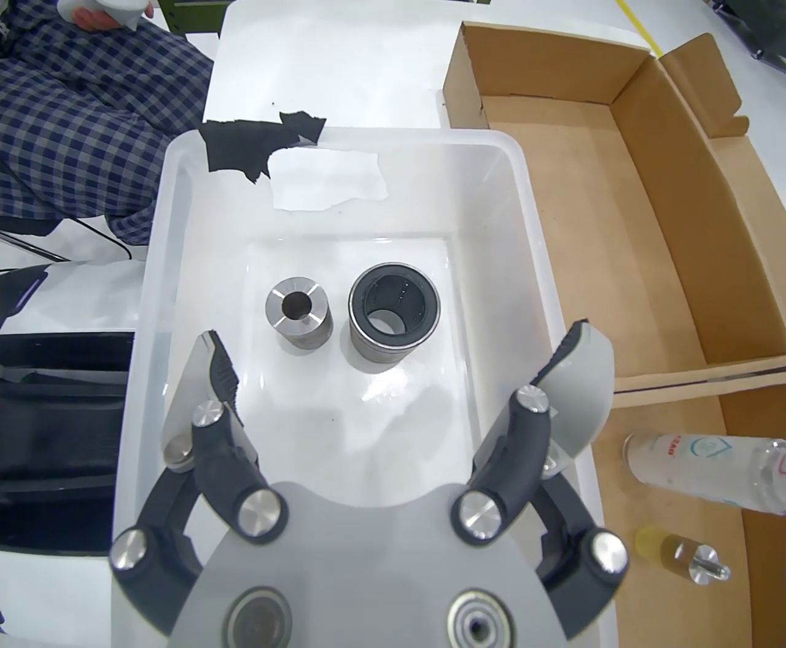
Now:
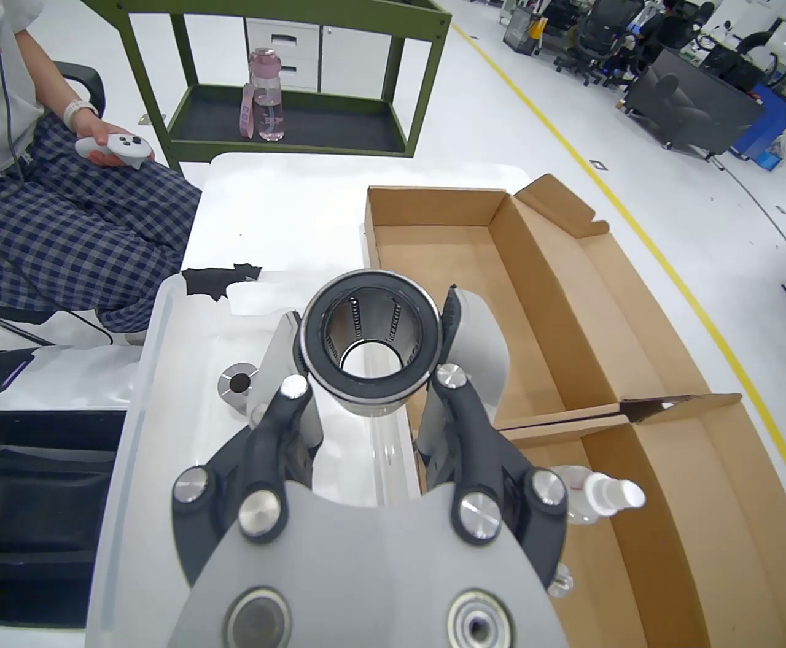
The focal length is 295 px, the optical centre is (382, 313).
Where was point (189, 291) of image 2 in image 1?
[212, 164]
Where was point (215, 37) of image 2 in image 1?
out of view
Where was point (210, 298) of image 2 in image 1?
[244, 177]
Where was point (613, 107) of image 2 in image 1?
[701, 1]
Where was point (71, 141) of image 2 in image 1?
[53, 3]
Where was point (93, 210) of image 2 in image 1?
[86, 91]
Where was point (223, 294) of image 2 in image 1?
[264, 171]
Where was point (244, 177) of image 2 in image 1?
[270, 25]
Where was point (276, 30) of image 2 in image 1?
out of view
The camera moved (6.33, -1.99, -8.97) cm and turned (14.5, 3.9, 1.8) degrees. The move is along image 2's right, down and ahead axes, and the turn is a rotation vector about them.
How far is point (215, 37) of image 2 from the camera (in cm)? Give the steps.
Same point in image 1: out of view, so can't triangulate
Estimated depth: about 226.3 cm
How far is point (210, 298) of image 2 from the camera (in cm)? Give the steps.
Same point in image 1: (244, 177)
Lens distortion: small
With the camera's turn undone = (244, 177) rotated by (-14.5, -3.9, -1.8) degrees = (228, 261)
Parallax in y = 261 - 298 = -37 px
Pixels from centre = 261 - 313 = -52 px
Depth = (focal length * move down - pixels from centre * move ahead) / parallax = (295 * (-1.99) - (-52) * (-8.97)) / (-37) = (-587.05 - 466.44) / (-37) = -1053.49 / (-37) = 28.5 cm
